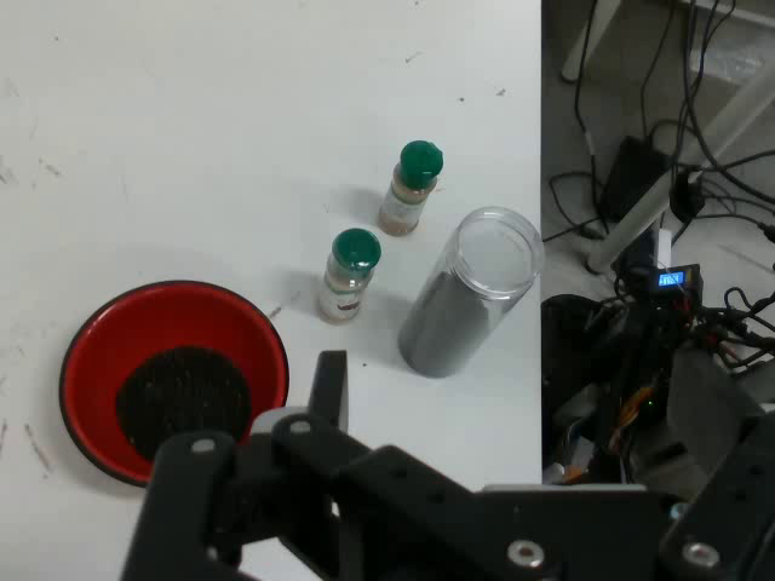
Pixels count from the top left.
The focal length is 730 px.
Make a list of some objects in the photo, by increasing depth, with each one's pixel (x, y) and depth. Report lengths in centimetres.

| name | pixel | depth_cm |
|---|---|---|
| clear plastic jar | [494, 256] | 48.3 |
| spice jar with green lid | [352, 259] | 54.3 |
| red bowl | [141, 323] | 55.9 |
| spice jar with green lid | [420, 164] | 59.5 |
| black power adapter | [637, 166] | 146.0 |

